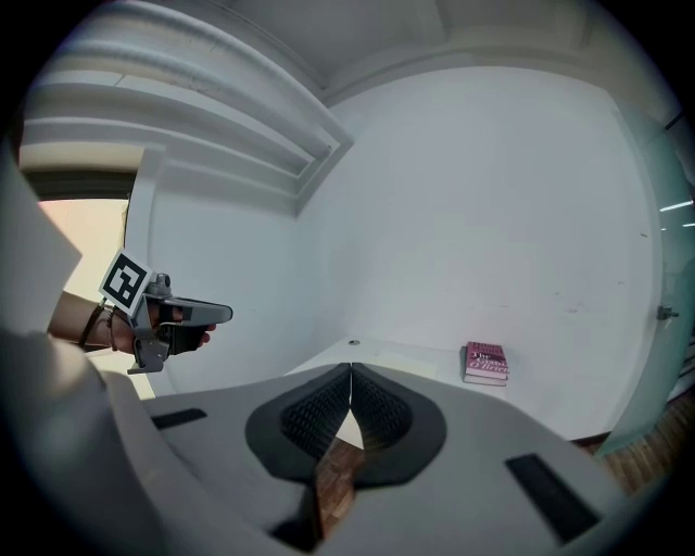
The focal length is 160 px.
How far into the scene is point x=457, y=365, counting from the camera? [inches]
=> 23.6 in
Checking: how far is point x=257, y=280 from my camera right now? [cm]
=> 97.2 cm
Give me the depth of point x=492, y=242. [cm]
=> 60.1 cm
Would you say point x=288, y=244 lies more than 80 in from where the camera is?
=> Nope
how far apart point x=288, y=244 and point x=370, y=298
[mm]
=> 716 mm
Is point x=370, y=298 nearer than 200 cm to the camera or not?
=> Yep
